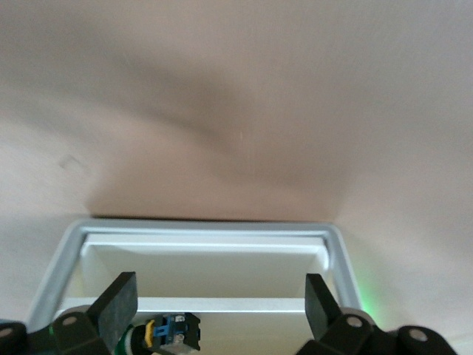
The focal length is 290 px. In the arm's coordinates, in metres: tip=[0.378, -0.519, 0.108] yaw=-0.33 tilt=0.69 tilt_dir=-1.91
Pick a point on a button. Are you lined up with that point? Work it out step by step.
Button: at (166, 330)
Where the gripper would land if lowered straight down: (225, 157)
Gap right in the picture ≈ -0.057 m
Gap up in the picture ≈ -0.115 m
Picture right, in the arm's axes = (cos(yaw), sin(yaw)) = (cos(-0.33), sin(-0.33)) = (0.946, -0.324)
Picture up, in the arm's axes = (-sin(yaw), cos(yaw)) = (0.324, 0.946)
Move = gap right · picture right + gap up · picture up = -0.057 · (0.946, -0.324) + (-0.115) · (0.324, 0.946) = (-0.091, -0.090) m
Goal = tip + move = (0.378, -0.519) + (-0.091, -0.090) = (0.287, -0.609) m
Distance to move = √((-0.091)² + (-0.090)²) = 0.128 m
Lined up (within 0.02 m)? 0.128 ≥ 0.02, so no
